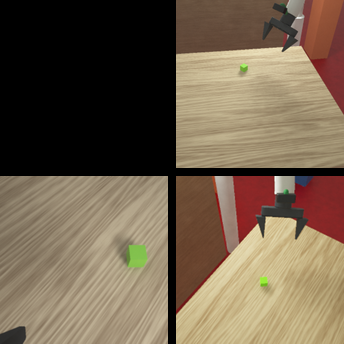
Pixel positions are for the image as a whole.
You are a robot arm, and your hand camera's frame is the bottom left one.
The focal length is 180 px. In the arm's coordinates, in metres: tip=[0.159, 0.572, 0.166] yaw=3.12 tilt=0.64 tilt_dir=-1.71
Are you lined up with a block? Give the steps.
Block: at (136, 256)
Going straight down, the gripper lands at: (96, 342)
Error right in the image ~ 0.052 m
Error up in the image ~ 0.109 m
Image right, in the arm's axes = (cos(yaw), sin(yaw)) = (cos(3.12), sin(3.12)) = (-1.000, 0.022)
Image up, in the arm's axes = (-sin(yaw), cos(yaw)) = (-0.022, -1.000)
Move = error right * image right + error up * image up = 0.052 * (-1.000, 0.022) + 0.109 * (-0.022, -1.000) = (-0.054, -0.108) m
Target = tip + move = (0.159, 0.572) + (-0.054, -0.108) = (0.105, 0.464) m
Distance to move = sqrt((-0.054)**2 + (-0.108)**2) = 0.121 m
Lined up (within 0.02 m)? 0.121 >= 0.02, so no
